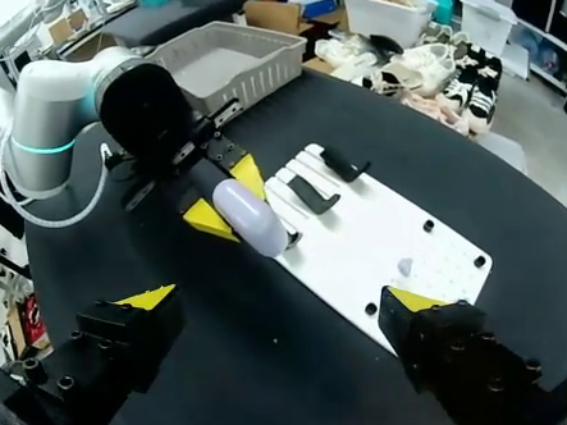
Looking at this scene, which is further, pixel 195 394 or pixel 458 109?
pixel 458 109

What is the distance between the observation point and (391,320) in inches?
3.61

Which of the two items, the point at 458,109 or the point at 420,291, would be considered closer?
the point at 420,291

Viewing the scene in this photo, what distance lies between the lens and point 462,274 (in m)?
0.254

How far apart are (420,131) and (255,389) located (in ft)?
1.401

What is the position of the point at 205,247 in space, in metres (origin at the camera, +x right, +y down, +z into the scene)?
(-0.097, 0.045, 0.327)

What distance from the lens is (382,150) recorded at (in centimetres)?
37.2

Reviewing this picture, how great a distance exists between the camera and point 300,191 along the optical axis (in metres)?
0.312

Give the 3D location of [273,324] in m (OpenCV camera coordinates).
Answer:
(-0.011, 0.119, 0.270)

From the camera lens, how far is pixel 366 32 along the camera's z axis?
3.354 feet

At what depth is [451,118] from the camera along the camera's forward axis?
63.7cm

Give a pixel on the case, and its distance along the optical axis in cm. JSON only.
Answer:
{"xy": [248, 219], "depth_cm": 15.0}

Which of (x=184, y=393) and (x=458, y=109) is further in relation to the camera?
(x=458, y=109)

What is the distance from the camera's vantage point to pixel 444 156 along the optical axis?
1.150 feet

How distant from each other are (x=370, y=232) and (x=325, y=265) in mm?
65

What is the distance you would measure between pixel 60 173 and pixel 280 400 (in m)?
0.390

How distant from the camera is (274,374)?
0.242 metres

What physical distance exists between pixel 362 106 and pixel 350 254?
27.3 cm
